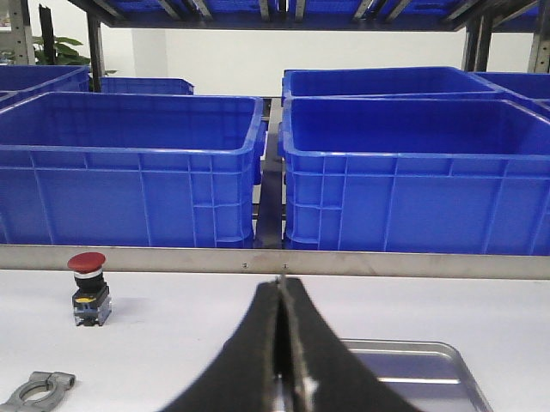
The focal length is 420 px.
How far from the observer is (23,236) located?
23.73 inches

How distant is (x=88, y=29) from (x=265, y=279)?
6.655 feet

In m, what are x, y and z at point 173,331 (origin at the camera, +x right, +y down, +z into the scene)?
(-0.109, 0.149, 0.466)

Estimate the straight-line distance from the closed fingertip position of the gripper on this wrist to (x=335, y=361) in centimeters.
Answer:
4.3

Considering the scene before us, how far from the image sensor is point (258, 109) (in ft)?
2.398

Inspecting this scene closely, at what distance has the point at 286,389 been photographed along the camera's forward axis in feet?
0.312

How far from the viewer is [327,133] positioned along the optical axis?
83.0 cm

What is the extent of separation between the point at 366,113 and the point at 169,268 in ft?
1.528

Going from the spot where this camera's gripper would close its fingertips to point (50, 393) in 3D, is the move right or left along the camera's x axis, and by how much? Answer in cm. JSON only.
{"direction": "left", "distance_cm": 19.2}

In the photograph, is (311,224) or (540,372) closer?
(540,372)

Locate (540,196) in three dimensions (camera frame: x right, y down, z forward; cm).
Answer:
(33.9, 0.0, 54.2)

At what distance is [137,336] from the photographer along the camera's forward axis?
457 mm

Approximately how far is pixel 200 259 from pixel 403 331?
281mm

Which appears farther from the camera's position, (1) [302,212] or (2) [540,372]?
(1) [302,212]

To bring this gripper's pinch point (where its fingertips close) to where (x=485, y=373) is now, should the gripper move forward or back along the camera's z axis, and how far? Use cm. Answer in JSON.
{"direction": "forward", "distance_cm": 29.1}

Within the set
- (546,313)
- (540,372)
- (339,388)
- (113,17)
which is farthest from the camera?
(113,17)

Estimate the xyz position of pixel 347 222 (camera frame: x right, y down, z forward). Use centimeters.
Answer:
(10.2, 3.6, 57.2)

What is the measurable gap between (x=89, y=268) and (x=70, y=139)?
0.479 meters

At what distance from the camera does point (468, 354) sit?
1.428 feet

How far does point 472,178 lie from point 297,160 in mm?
219

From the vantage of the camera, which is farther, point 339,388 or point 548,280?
point 548,280

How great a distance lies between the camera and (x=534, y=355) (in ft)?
1.421

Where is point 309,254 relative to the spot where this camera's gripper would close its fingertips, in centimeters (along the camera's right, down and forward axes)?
(4.9, 4.9, 46.8)

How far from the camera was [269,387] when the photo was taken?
0.068 metres

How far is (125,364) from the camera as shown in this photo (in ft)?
1.366

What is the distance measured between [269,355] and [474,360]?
1.396 ft

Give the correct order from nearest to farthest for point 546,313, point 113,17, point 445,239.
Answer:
point 546,313 < point 445,239 < point 113,17
